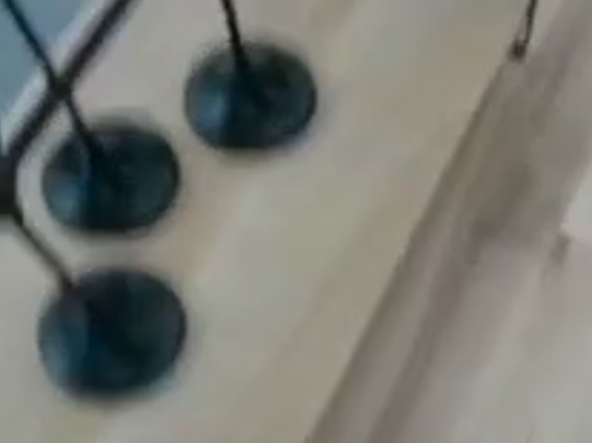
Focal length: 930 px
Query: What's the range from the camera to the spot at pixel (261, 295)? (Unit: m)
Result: ~0.449 meters
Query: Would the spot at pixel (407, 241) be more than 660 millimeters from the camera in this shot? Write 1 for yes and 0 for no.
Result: 0
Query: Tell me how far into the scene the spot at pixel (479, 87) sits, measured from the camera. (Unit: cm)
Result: ~49.3 centimeters
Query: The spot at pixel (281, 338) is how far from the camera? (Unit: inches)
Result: ~17.3 inches
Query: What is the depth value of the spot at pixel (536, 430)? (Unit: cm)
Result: ~45.3 centimeters
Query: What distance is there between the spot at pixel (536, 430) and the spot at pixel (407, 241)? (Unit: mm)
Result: ~116 millimeters
